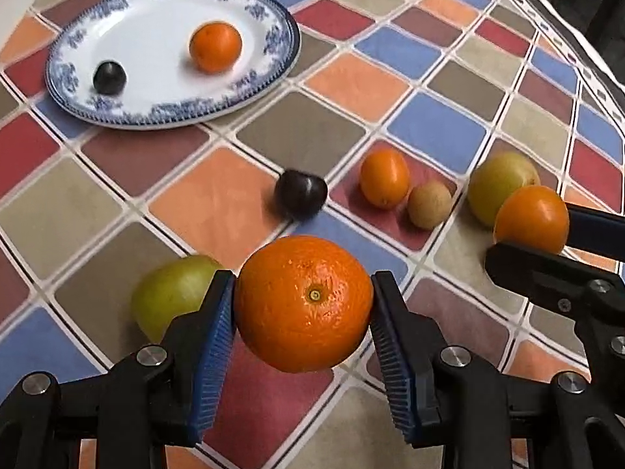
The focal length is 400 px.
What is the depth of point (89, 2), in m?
0.355
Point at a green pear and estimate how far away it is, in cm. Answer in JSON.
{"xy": [171, 301], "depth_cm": 14.7}
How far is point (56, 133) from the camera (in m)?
0.245
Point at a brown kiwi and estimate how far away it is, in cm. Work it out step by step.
Position in the image: (428, 204)
Edge pixels: (417, 229), (440, 181)
Size in the image = √((440 - 417)² + (229 - 181)²) = 53 px
Actual size ≈ 3.1 cm
Depth = focal length × actual size / size in the image = 400 × 3.1 / 53 = 23.4 cm
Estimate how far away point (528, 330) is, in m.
0.200
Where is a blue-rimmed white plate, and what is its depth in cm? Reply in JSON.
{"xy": [152, 43], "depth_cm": 31.1}
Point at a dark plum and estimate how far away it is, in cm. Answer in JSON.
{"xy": [109, 77], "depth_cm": 25.5}
